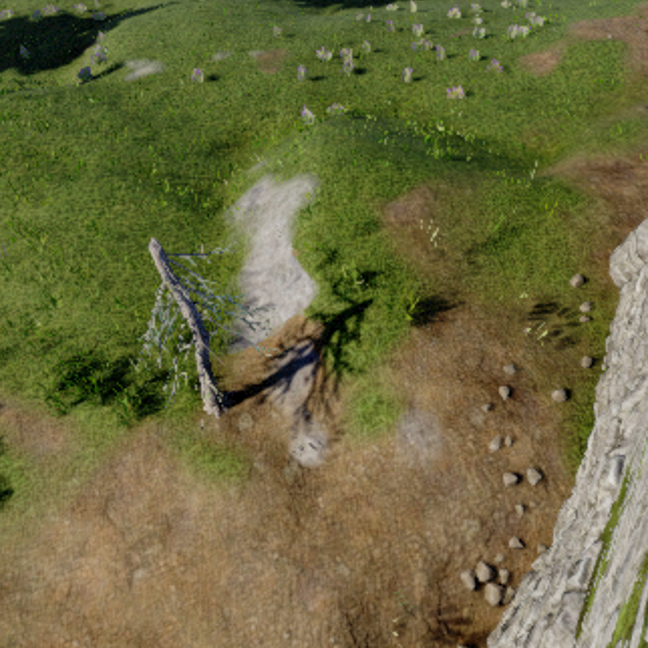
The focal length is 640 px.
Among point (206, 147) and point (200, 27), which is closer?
point (206, 147)

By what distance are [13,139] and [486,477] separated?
19.1m

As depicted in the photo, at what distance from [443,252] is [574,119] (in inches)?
397

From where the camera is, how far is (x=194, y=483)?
13.2 m

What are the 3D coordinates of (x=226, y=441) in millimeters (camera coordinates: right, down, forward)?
(-1900, 2251, 13569)

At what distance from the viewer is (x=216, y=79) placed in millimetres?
25338

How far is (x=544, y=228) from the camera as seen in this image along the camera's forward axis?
1535cm

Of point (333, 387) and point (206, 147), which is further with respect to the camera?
point (206, 147)

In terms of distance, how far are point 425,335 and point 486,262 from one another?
2658 millimetres

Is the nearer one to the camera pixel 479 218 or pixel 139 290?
pixel 479 218

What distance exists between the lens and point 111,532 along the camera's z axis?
43.4ft

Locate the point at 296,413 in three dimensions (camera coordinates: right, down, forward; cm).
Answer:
(-51, 173, 1357)

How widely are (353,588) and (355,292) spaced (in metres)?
5.82

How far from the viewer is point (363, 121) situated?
21.3 metres

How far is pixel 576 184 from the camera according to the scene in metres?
16.5

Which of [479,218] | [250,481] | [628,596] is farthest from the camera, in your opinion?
[479,218]

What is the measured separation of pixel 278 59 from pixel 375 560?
69.6ft

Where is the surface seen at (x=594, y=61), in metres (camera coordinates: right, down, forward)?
(10.53, -10.21, 23.10)

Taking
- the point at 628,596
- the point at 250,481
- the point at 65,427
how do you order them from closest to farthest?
the point at 628,596 < the point at 250,481 < the point at 65,427

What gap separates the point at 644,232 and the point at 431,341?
4.95 metres

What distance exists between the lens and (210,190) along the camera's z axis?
2044cm

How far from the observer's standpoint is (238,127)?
23126 millimetres

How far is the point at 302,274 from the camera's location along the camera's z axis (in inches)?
601
